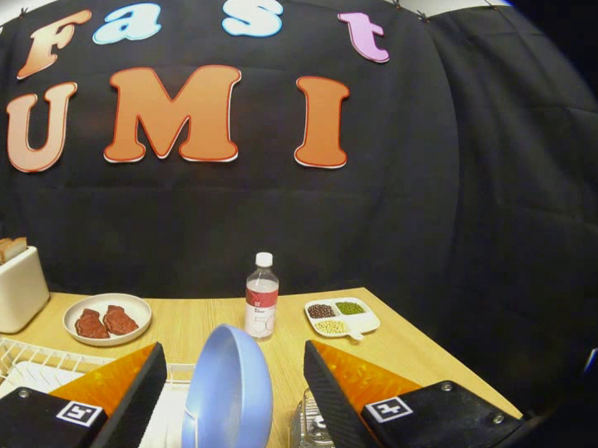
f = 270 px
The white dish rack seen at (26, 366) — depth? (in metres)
About 0.201 meters.
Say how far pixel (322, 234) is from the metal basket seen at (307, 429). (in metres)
About 0.561 meters.
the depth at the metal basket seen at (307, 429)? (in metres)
About 0.207 meters.
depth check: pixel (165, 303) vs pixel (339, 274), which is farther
Pixel (339, 274).
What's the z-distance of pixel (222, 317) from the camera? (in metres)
About 0.528 meters.
